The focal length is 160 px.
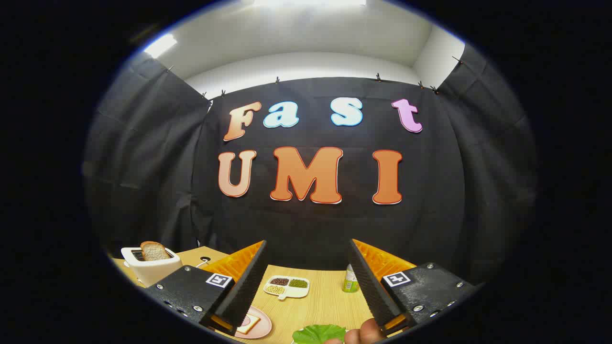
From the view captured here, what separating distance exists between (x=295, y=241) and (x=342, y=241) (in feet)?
0.798

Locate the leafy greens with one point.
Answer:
(320,333)

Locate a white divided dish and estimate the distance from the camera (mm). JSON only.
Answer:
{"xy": [287, 287], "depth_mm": 426}

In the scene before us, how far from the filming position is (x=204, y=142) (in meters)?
1.076

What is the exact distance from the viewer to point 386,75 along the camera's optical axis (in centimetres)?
103.2

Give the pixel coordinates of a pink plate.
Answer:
(261, 325)

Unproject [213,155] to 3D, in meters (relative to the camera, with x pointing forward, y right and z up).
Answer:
(1.028, -0.741, 0.196)

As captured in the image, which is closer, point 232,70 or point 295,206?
point 295,206

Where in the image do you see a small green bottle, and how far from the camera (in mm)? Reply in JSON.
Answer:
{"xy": [350, 281], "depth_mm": 389}

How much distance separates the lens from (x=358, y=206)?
740 millimetres

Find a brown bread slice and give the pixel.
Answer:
(154, 251)

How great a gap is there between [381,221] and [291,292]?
0.557 meters

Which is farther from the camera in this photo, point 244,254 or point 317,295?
point 317,295

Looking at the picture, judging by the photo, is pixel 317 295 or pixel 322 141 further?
pixel 322 141

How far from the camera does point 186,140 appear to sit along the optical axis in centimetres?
99.2

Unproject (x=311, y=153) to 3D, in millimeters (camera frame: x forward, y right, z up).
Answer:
(843, 6, 154)

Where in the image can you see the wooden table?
(316, 305)

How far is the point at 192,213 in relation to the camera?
0.931 m

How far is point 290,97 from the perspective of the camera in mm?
1006

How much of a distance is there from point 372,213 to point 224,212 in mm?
915

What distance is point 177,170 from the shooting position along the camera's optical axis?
895 mm

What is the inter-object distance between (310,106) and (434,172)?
0.919 meters

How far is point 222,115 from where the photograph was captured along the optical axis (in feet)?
3.634
